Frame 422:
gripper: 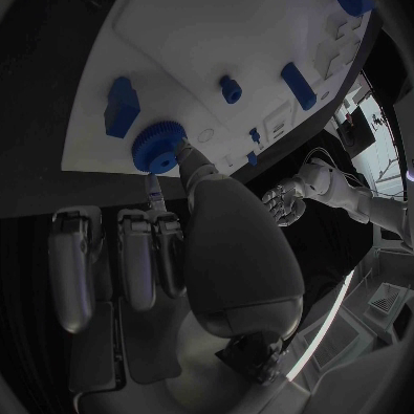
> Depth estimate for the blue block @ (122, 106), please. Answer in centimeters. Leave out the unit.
5.5
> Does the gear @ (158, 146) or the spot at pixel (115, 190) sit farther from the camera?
spot at pixel (115, 190)
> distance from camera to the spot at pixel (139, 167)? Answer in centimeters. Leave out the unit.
12.9
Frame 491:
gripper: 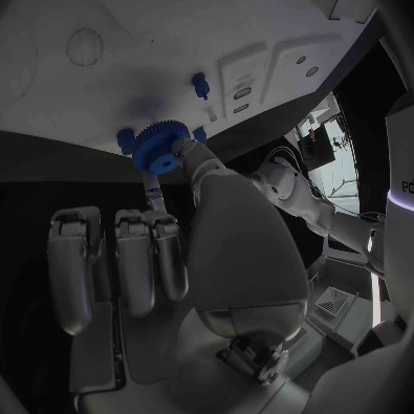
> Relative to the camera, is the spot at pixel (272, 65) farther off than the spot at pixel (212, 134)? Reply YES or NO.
NO.
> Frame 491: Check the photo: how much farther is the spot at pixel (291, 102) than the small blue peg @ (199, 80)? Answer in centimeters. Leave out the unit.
14.4
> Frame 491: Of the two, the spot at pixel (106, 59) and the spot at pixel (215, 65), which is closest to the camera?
spot at pixel (106, 59)
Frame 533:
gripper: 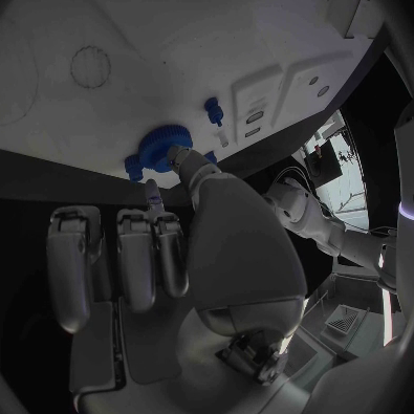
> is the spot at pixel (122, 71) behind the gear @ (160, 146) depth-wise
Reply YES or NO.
NO.
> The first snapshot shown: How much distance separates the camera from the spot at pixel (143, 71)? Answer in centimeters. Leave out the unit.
6.5
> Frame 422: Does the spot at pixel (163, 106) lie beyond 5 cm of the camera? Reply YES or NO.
YES.
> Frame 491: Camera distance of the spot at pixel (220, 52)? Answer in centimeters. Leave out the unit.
9.6
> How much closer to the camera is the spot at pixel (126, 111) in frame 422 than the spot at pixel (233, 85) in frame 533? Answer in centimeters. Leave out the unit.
5.0
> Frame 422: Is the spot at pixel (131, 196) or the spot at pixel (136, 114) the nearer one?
spot at pixel (136, 114)
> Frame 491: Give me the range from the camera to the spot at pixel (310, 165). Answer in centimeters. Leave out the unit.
142.8
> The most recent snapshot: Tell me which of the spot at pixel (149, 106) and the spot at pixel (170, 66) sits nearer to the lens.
spot at pixel (170, 66)
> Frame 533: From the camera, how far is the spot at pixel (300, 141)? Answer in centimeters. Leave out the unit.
42.2
